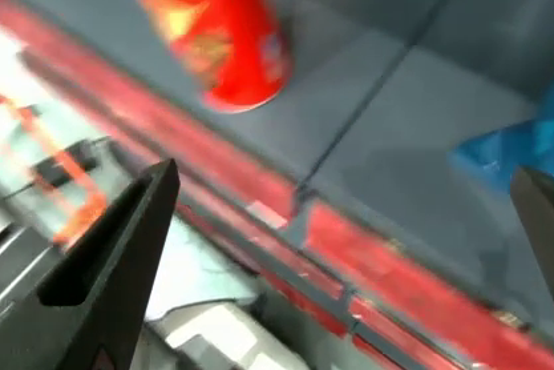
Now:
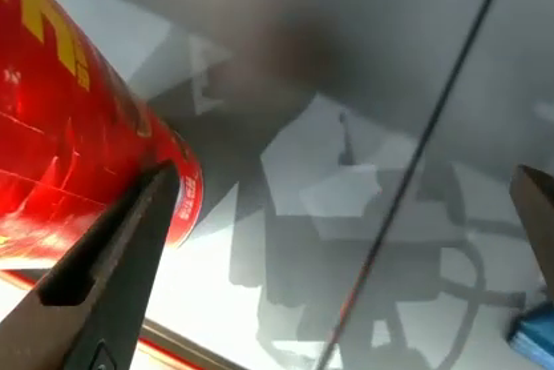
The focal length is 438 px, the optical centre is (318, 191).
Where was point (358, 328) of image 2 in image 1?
[346, 144]
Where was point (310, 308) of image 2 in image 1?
[317, 129]
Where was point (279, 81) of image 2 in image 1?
[323, 4]
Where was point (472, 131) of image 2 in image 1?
[448, 35]
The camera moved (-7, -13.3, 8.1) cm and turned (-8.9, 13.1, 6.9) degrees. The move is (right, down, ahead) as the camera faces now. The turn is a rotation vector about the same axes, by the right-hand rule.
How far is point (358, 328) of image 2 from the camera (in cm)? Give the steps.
Same point in image 1: (346, 144)
Lens distortion: small
With the camera's turn undone = (346, 144) rotated by (8.9, -13.1, -6.9) degrees = (234, 75)
Disparity in y = 75 - 328 = -253 px
Pixels from centre = 75 - 191 = -116 px
Depth = (focal length * move down - pixels from centre * move ahead) / disparity = (438 * (-13.3) - (-116) * 8.1) / (-253) = (-5825.4 - (-939.6)) / (-253) = -4885.8 / (-253) = 19.3 cm
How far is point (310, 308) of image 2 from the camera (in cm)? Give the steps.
Same point in image 1: (317, 129)
Lens distortion: small
With the camera's turn undone = (317, 129) rotated by (8.9, -13.1, -6.9) degrees = (201, 61)
Disparity in y = 61 - 308 = -247 px
Pixels from centre = 61 - 191 = -130 px
Depth = (focal length * move down - pixels from centre * move ahead) / disparity = (438 * (-13.3) - (-130) * 8.1) / (-247) = (-5825.4 - (-1053)) / (-247) = -4772.4 / (-247) = 19.3 cm
